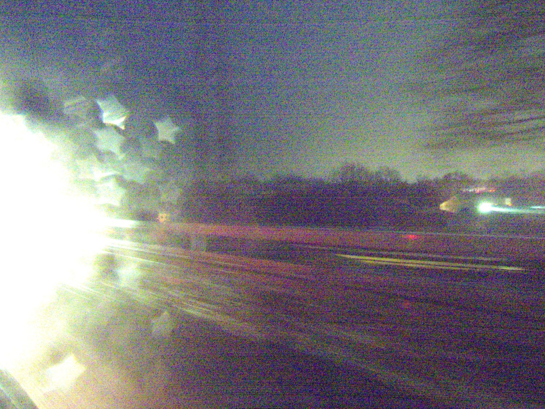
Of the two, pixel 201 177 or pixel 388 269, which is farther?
pixel 201 177

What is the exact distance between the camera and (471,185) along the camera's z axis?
7384 mm

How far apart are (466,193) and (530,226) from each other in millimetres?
5203

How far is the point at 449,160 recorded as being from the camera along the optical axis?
7.68 m

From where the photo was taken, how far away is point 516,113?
252 inches

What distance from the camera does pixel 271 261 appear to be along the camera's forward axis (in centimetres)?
1486

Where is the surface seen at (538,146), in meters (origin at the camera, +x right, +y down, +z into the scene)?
(6.80, -1.45, 8.80)

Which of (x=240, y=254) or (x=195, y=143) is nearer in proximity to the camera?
(x=240, y=254)

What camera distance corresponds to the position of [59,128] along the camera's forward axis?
30.8m

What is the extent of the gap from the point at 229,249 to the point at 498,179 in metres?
13.2

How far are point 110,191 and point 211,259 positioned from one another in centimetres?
2284

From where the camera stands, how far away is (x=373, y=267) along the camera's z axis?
699 inches

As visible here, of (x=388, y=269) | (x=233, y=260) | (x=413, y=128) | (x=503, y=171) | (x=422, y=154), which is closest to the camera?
(x=503, y=171)

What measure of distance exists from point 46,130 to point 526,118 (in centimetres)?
3653

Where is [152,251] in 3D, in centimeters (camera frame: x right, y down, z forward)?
(-615, 232, 1728)

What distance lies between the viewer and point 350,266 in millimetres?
16464

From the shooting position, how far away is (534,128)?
7.87 m

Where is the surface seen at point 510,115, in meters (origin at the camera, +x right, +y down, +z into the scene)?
(4.52, -1.63, 6.52)

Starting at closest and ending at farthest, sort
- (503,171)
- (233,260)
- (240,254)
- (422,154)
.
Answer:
(503,171) → (422,154) → (233,260) → (240,254)

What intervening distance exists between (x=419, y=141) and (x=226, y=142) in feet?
40.9

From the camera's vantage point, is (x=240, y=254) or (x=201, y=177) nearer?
(x=240, y=254)

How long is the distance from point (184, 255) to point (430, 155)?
11.0m

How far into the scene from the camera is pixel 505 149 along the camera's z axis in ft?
24.0
